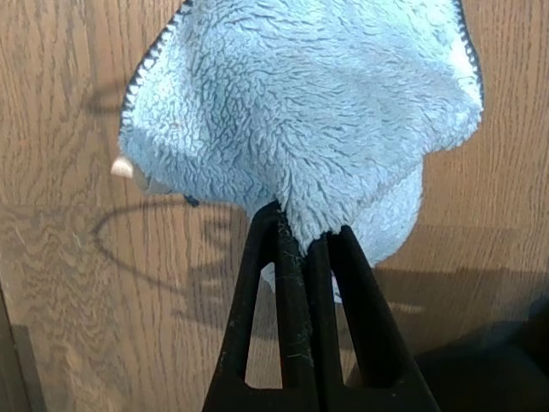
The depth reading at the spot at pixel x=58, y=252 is 53.0 cm.
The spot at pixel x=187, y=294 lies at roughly 55.7 cm from the camera.
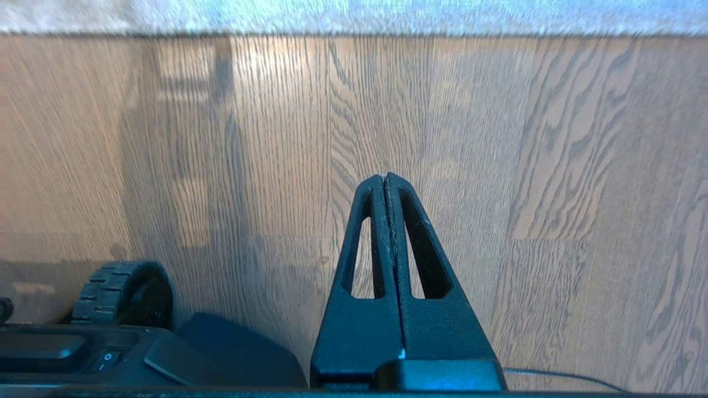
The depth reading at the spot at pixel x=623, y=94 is 44.0 cm.
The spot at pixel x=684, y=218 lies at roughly 49.5 cm from the camera.
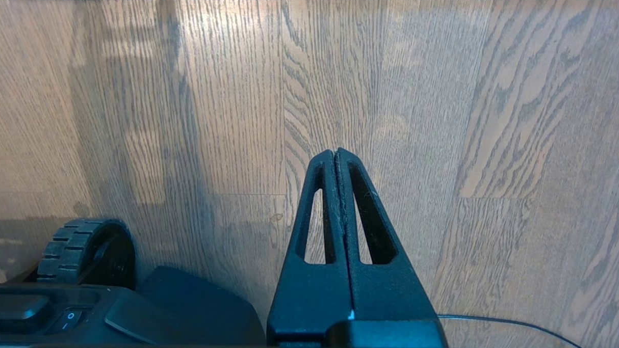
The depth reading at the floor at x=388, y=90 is 42.9 cm.
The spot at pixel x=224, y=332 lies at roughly 46.9 cm from the camera.
